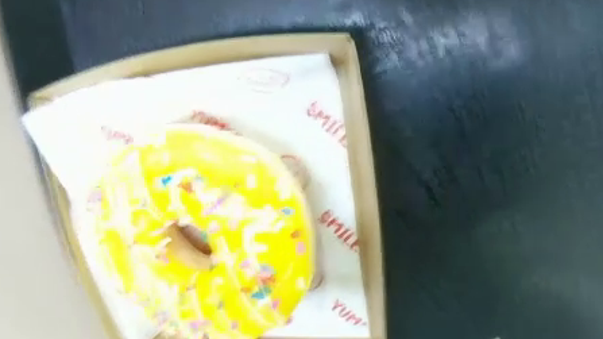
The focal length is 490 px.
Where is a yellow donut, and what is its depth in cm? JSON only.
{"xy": [198, 185], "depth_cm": 16.4}
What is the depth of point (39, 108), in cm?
16.3
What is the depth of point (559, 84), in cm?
16.6
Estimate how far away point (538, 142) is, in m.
0.176
